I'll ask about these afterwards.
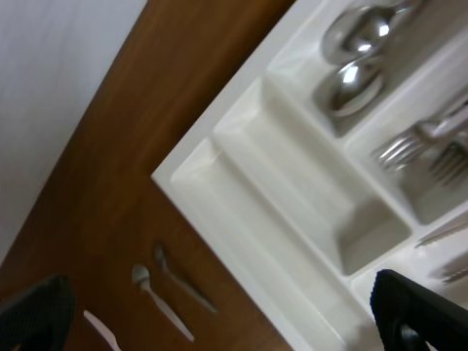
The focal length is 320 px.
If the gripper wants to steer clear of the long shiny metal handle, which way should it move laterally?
right
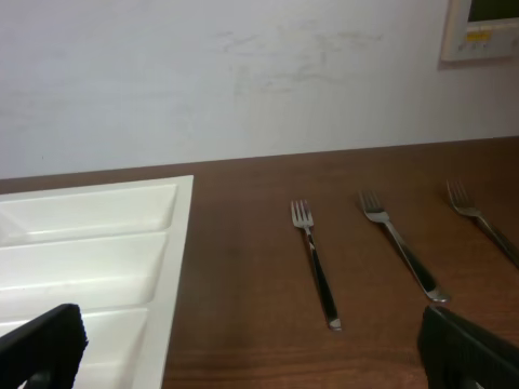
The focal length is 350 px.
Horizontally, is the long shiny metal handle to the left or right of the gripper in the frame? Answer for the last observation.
right
